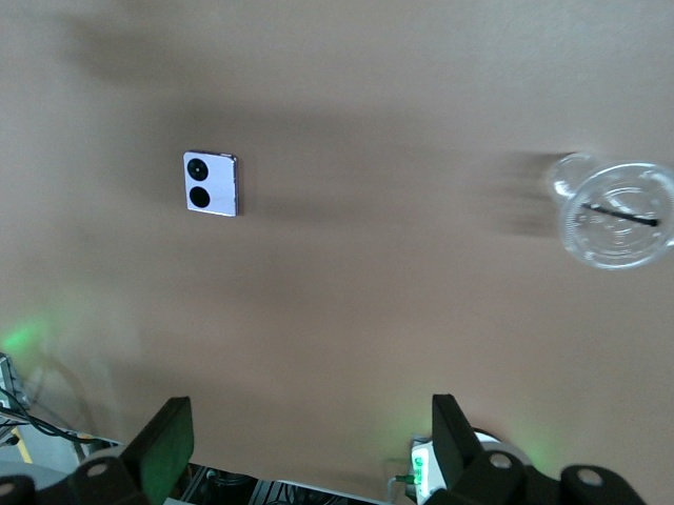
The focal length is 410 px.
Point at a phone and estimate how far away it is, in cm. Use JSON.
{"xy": [212, 186], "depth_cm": 55.6}
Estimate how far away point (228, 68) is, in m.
0.508
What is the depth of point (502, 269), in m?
0.538
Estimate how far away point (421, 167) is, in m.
0.505
